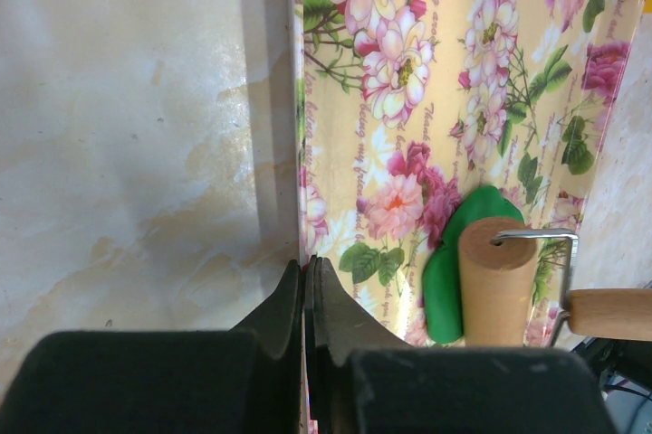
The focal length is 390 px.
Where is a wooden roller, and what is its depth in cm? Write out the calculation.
Pixel: (618, 314)
Edges: (627, 339), (629, 289)
Span in the image = √((629 - 627)² + (339 - 289)²) = 50 px
Physical span ≈ 2.2 cm
Distance = focal length · physical span / span in the image = 390 · 2.2 / 50 = 17.2 cm
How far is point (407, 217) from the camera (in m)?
0.177
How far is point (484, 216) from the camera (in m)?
0.197
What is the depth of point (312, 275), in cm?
12.9
